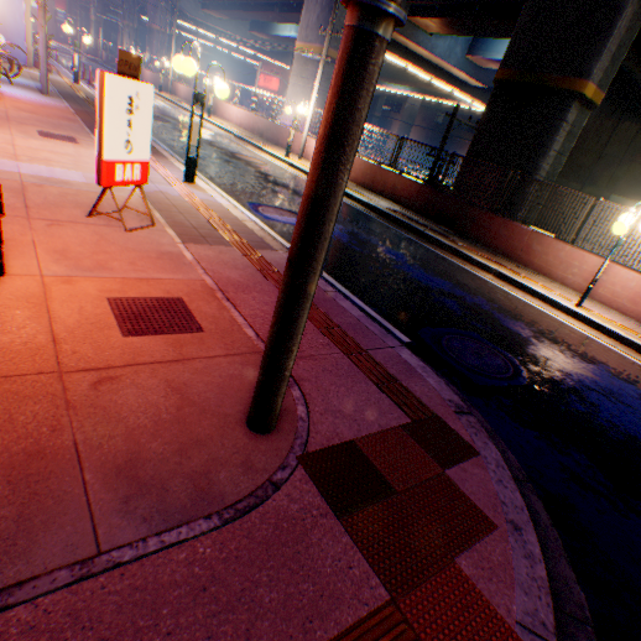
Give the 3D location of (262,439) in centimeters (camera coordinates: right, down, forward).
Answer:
(-38, 81, 264)

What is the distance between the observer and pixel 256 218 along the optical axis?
27.9ft

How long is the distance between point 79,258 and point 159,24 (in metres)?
50.6

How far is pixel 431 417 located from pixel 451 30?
24.7m

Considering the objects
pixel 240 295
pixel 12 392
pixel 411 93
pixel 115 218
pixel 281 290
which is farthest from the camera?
pixel 411 93

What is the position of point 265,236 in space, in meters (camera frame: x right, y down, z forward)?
(-0.91, -1.37, 6.77)

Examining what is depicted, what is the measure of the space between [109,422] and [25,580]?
3.09 ft

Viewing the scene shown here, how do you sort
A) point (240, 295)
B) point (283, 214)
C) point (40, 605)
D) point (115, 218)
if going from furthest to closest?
point (283, 214), point (115, 218), point (240, 295), point (40, 605)

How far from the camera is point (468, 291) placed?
27.1 ft

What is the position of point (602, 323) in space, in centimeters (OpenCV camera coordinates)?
(605, 8, 824)

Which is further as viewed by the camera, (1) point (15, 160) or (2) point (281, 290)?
(1) point (15, 160)

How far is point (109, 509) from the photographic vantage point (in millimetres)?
1954

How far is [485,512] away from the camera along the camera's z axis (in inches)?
101

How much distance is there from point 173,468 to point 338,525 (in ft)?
3.26

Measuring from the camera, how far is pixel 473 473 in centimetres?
289

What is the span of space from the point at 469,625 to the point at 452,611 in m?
0.10

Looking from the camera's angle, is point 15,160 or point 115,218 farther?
point 15,160

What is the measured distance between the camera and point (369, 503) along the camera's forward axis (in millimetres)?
2382

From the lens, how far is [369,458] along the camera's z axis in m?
2.73

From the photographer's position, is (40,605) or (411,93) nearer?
(40,605)

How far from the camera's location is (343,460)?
264cm

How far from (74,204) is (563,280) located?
36.4ft

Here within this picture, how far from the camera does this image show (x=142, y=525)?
192 centimetres
